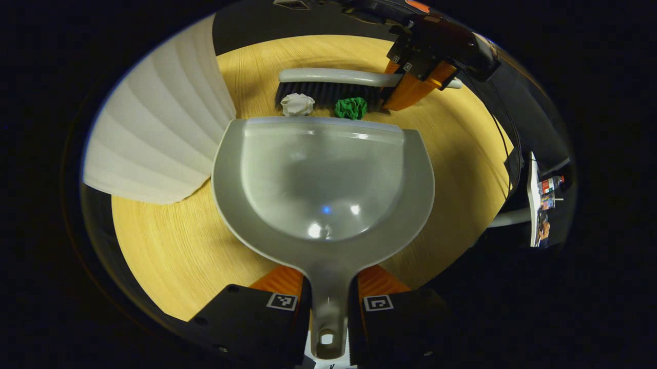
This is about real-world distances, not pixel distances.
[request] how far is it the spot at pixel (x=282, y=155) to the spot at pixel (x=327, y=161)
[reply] 41 millimeters
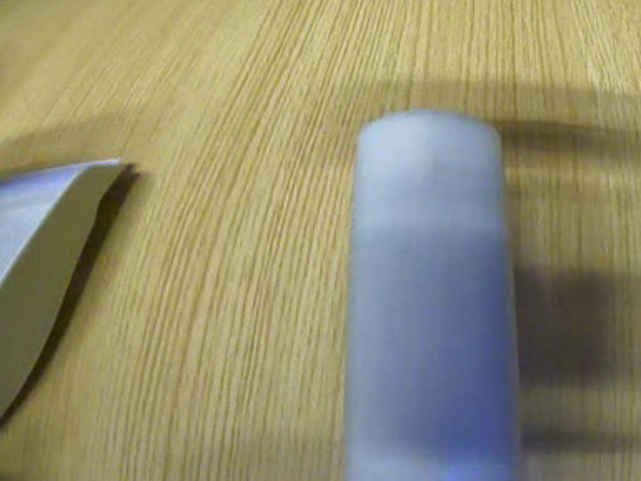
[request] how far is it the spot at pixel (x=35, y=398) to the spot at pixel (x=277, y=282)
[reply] 113 millimeters
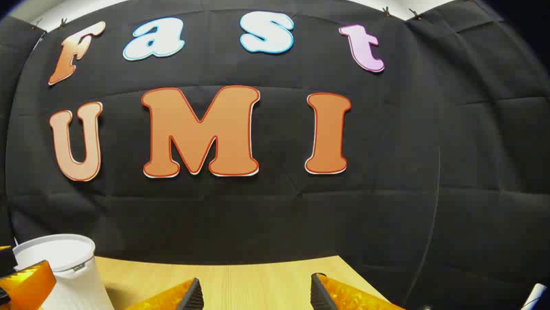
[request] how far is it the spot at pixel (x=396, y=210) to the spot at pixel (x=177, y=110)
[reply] 886 millimeters
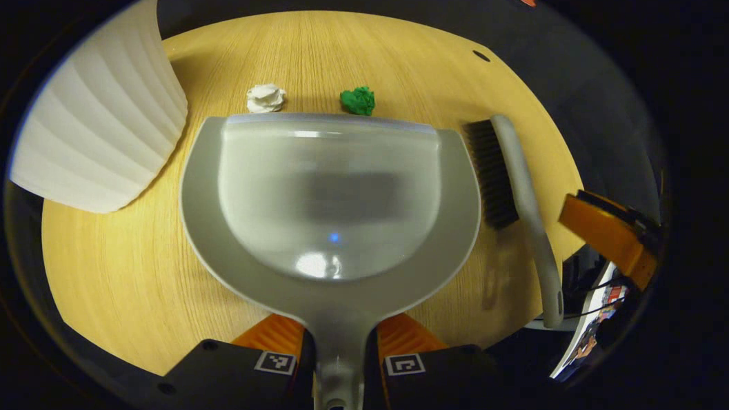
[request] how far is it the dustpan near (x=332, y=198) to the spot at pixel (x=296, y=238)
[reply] 37 millimeters
